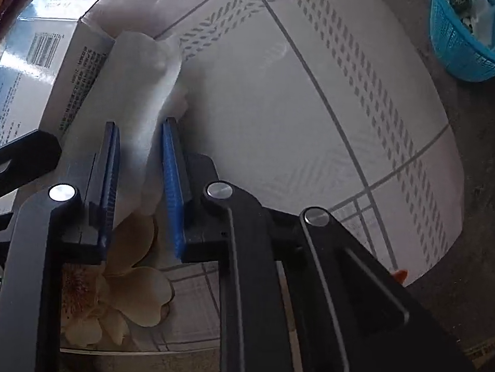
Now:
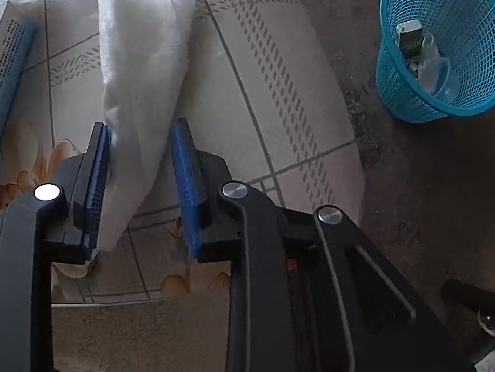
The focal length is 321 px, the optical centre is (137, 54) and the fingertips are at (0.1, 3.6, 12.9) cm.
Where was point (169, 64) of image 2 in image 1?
[230, 69]
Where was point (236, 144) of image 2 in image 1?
[320, 158]
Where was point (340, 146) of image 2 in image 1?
[436, 137]
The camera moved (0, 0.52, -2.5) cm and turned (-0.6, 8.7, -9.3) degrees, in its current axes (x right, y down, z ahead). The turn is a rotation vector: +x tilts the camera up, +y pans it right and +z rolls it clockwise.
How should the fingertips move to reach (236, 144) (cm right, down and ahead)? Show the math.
In image 1: (320, 158)
Lens distortion: too large to triangulate
Depth ≈ 12.2 cm
Right of the camera ≈ 4.0 cm
Down from the camera ≈ 3.6 cm
Offset = (right, down, depth) - fingertips = (4.0, 3.6, 12.2) - (0.1, 3.6, 12.9) = (3.9, 0.0, -0.7) cm
If I closed now, would that point be between the fingertips? maybe
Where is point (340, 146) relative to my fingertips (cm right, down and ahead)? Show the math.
In image 1: (436, 137)
Lens distortion: too large to triangulate
Depth ≈ 11.3 cm
Right of the camera ≈ 8.7 cm
Down from the camera ≈ 3.9 cm
Offset = (right, down, depth) - fingertips = (8.7, 3.9, 11.3) - (0.1, 3.6, 12.9) = (8.6, 0.3, -1.6) cm
If I closed now, would that point be between the fingertips? no
